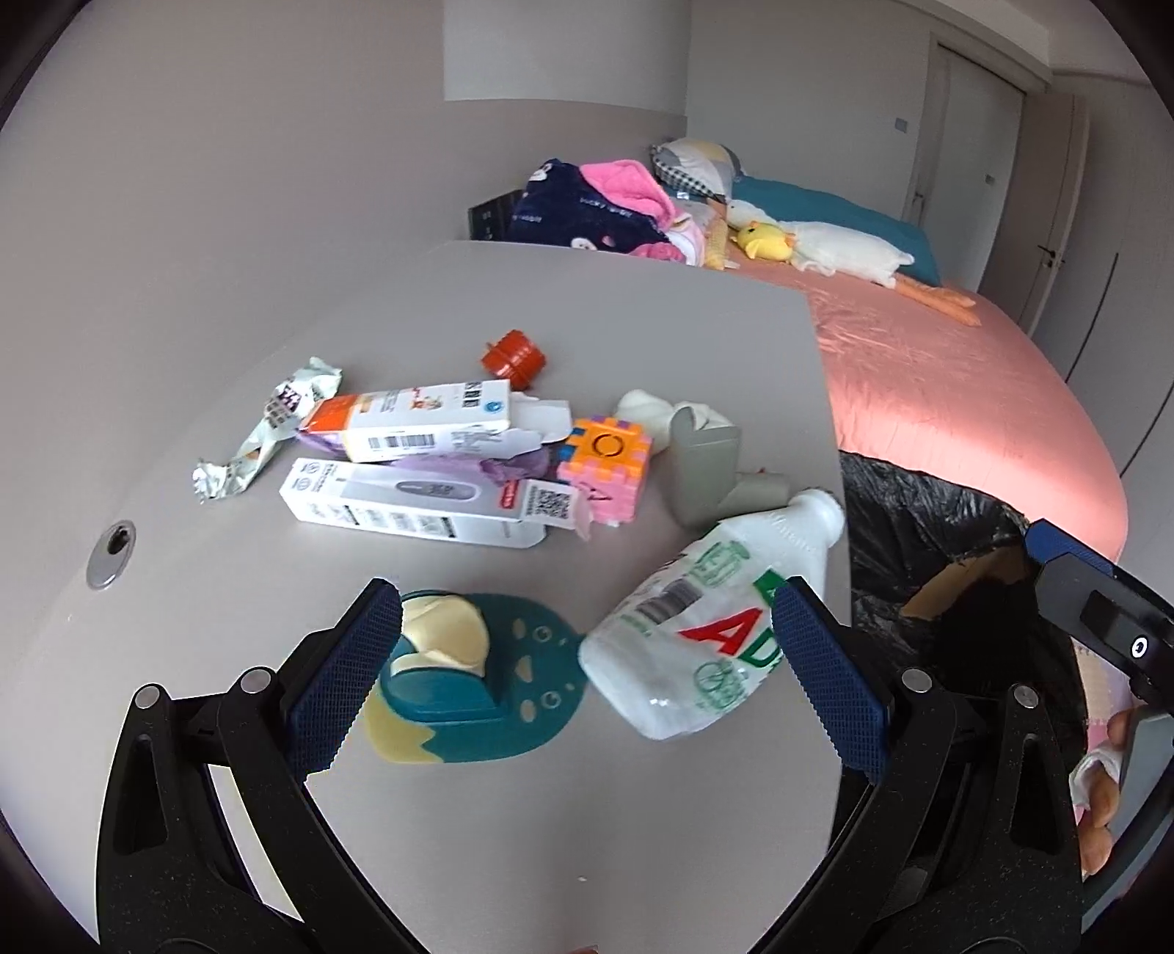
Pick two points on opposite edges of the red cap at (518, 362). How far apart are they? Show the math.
True size ~ 3.8 cm
Endpoints: (492, 343), (537, 375)
Size in pixels = sqrt((537 - 492)**2 + (375 - 343)**2) = 55 px
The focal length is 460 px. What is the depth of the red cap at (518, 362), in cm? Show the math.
Depth = focal length * true size / size in pixels = 460 * 3.8 / 55 = 31.8 cm
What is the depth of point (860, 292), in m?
1.287
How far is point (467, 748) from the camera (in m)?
0.151
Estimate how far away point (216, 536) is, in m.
0.211
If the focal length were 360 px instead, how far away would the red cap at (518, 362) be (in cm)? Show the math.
Depth = focal length * true size / size in pixels = 360 * 3.8 / 55 = 24.9 cm
